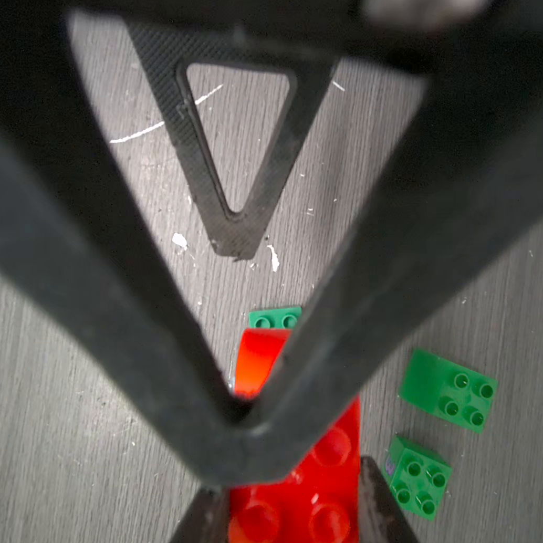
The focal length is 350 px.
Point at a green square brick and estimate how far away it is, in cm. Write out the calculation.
Position in the image: (446, 389)
Edges: (437, 416), (458, 365)
Size in the image = √((458 − 437)² + (416 − 365)²) = 55 px
True size ≈ 3.1 cm
Depth = focal length × true size ÷ size in the image = 350 × 3.1 ÷ 55 = 19.7 cm
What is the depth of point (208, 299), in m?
0.227
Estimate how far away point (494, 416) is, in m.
0.232
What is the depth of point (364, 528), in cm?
7.8
